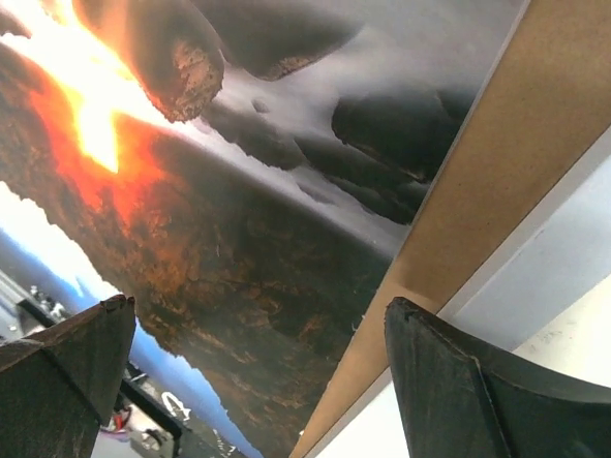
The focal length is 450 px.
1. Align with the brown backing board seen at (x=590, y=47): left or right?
Should be right.
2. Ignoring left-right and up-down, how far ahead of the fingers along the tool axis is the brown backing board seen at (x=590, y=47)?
1.6 centimeters in the pointing direction.
